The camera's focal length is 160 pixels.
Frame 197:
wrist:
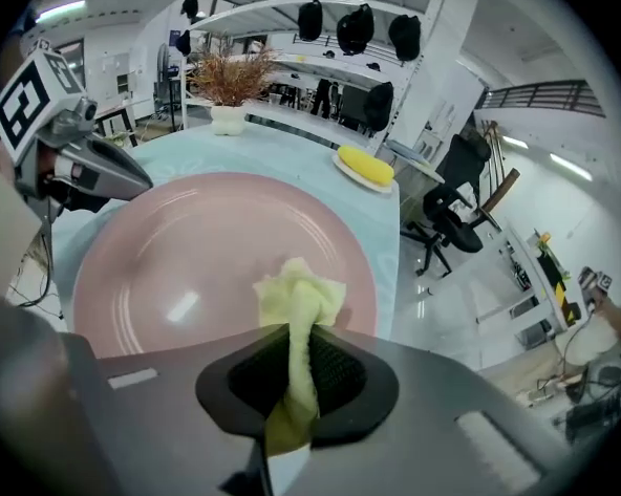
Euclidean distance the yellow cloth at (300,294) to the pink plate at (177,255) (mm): 120
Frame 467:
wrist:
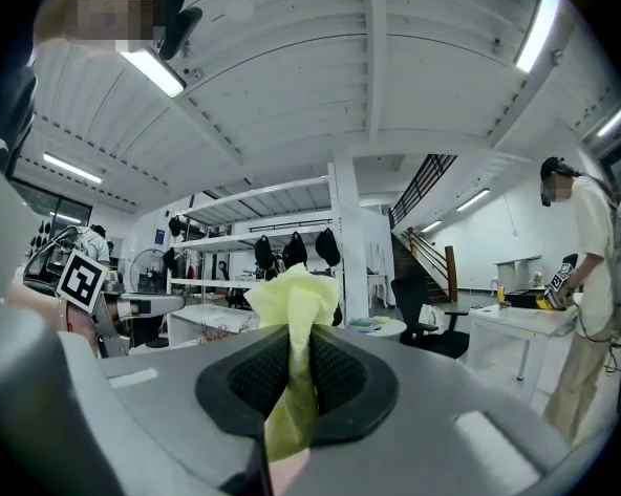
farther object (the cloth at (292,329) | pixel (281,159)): pixel (281,159)
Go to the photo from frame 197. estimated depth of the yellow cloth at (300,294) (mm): 106
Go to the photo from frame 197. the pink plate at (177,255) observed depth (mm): 120
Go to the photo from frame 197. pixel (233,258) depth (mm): 139
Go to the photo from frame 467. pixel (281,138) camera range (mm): 1963
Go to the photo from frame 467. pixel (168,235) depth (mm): 3932
